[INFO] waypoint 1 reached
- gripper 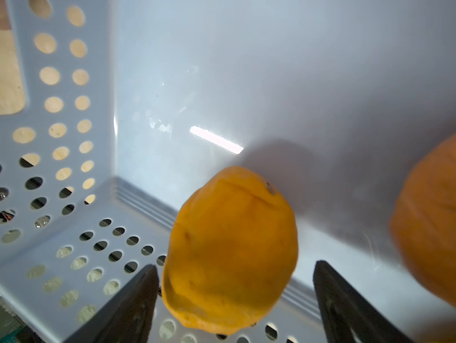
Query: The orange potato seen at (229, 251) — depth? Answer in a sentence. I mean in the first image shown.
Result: The range from the camera to the orange potato seen at (229, 251) is 0.080 meters.
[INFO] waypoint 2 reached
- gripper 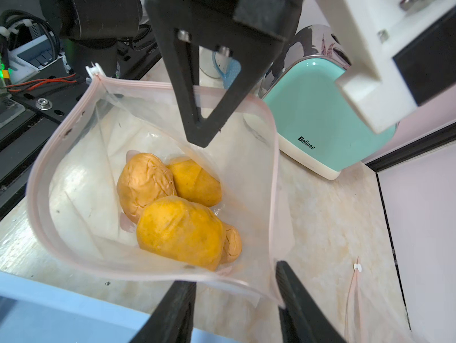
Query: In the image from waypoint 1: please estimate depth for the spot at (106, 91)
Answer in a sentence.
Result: Looking through the camera, the spot at (106, 91) is about 0.132 meters away.
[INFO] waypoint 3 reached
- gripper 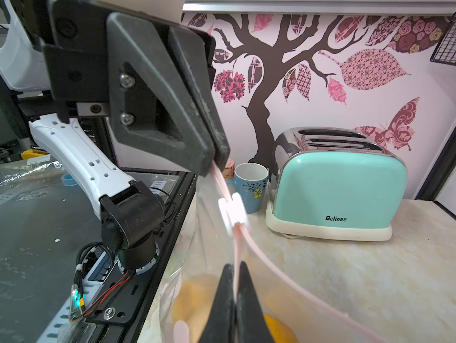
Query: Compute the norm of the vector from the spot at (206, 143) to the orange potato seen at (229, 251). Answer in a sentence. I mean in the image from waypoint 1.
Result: Going straight from the spot at (206, 143) to the orange potato seen at (229, 251) covers 0.065 meters.
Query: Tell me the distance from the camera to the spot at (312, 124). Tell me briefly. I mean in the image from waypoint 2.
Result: The spot at (312, 124) is at a depth of 0.365 meters.
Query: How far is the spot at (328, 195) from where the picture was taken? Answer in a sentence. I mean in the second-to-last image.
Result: The spot at (328, 195) has a depth from the camera of 0.458 meters.
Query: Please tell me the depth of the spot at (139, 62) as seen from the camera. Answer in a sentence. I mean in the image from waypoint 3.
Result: From the lens, the spot at (139, 62) is about 0.087 meters away.
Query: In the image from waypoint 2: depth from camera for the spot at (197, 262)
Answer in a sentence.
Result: The spot at (197, 262) lies at roughly 0.163 meters from the camera.
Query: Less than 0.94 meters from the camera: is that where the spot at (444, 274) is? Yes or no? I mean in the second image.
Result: Yes.
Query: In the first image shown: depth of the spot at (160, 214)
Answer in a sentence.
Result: The camera is separated from the spot at (160, 214) by 0.160 meters.
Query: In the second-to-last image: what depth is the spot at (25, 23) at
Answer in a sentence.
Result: The spot at (25, 23) appears at a camera distance of 0.278 meters.
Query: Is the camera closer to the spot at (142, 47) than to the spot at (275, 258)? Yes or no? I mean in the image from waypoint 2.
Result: No.
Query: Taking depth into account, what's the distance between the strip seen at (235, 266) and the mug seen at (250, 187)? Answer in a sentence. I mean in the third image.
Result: The distance of the strip seen at (235, 266) from the mug seen at (250, 187) is about 0.356 meters.
